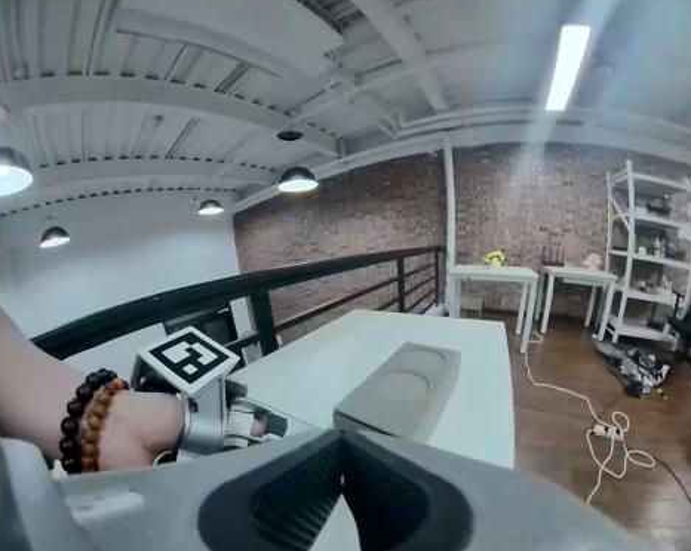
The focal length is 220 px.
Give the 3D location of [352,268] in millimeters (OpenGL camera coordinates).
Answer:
(37, 38, -1246)

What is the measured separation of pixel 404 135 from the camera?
2821mm

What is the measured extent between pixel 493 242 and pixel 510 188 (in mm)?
707

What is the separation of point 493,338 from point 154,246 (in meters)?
5.379

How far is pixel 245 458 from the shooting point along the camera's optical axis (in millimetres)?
60

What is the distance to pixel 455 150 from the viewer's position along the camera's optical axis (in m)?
2.726

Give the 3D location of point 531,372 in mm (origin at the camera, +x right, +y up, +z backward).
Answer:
(1465, -692, -1340)

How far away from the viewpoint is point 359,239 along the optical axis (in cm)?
367.1

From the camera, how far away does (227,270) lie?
500.4cm

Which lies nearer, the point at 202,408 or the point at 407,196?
the point at 202,408

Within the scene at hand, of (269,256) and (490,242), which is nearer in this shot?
(490,242)

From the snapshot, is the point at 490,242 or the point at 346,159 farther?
the point at 346,159

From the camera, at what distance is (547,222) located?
86.31 inches

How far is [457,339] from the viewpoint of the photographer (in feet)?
1.876

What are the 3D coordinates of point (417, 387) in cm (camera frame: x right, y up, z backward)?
(10.5, -15.8, -28.7)

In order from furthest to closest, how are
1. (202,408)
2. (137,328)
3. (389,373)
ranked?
1. (137,328)
2. (389,373)
3. (202,408)

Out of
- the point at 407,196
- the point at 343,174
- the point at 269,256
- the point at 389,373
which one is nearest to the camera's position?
the point at 389,373

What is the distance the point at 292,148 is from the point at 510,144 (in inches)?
124.35

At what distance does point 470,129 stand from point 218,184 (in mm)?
4670

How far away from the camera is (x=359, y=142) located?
349.5 cm

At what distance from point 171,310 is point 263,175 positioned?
4.449 metres

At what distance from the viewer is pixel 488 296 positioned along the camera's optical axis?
107.65 inches

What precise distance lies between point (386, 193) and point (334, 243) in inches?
47.90
